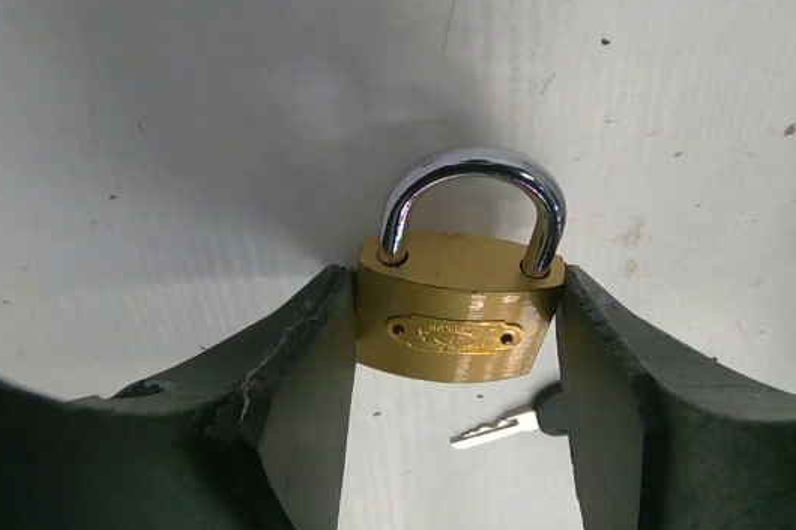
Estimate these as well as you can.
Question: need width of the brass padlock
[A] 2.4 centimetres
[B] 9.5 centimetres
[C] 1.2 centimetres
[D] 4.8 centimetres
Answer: D

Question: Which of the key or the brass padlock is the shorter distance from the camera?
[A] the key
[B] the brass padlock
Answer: B

